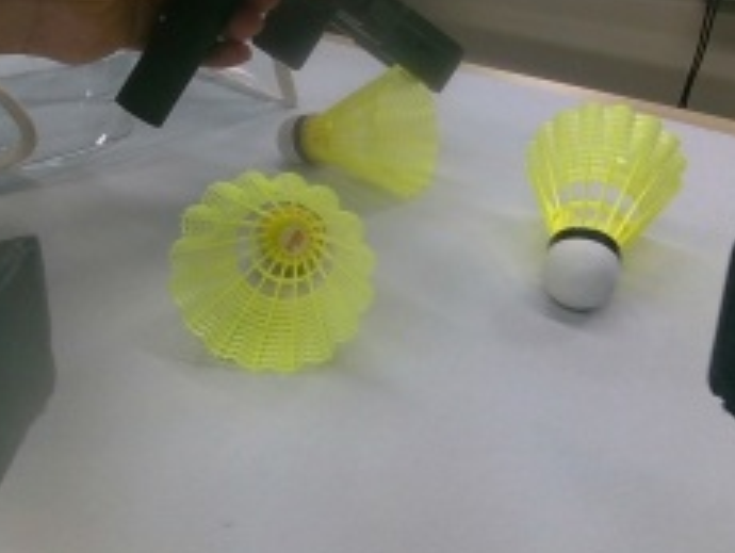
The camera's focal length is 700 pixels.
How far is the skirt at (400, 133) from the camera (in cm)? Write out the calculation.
Actual span ~ 6.0 cm
Edges: (329, 108), (440, 148)
Span in pixels = sqrt((440 - 329)**2 + (148 - 108)**2) = 118 px
Depth = focal length * actual span / span in pixels = 700 * 6.0 / 118 = 35.6 cm
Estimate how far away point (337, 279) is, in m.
0.24
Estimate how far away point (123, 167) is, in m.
0.37
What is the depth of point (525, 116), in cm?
44.5
